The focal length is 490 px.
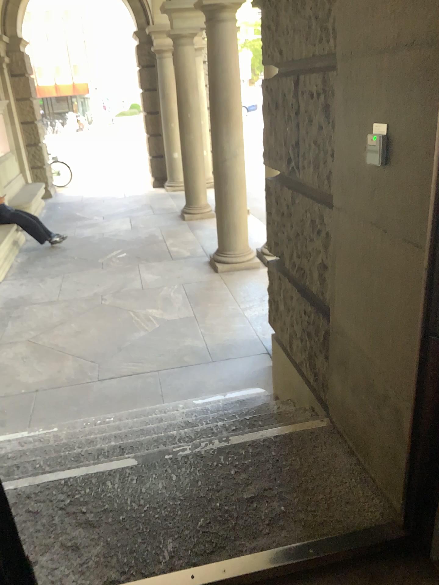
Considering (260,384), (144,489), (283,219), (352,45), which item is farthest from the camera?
(260,384)

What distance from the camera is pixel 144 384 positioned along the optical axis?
397cm

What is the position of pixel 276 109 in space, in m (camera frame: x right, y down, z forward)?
(0.27, -0.83, 2.30)

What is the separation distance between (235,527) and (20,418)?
250cm

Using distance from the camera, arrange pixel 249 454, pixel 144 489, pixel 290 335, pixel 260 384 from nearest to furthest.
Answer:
pixel 144 489 < pixel 249 454 < pixel 290 335 < pixel 260 384

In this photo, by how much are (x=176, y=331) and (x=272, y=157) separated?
8.89 ft

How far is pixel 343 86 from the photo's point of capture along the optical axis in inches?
64.3

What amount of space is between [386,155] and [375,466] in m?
1.11

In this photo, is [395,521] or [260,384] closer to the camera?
[395,521]

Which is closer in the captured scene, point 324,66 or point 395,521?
point 395,521

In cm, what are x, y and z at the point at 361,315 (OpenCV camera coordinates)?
(51, 11, 176)

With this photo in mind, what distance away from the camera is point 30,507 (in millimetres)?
1841

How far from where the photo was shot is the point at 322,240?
6.95 ft

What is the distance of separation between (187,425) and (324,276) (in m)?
1.11

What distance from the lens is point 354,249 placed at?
5.72 feet

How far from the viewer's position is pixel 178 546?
5.30 ft

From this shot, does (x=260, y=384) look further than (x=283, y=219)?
Yes

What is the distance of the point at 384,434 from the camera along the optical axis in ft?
5.52

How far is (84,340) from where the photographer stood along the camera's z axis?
478 centimetres

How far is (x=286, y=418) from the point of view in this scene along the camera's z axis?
95.4 inches

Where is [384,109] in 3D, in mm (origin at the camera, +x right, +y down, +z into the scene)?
(468, -499, 1384)

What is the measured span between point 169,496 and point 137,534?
0.19m

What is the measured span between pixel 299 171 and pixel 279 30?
62 centimetres
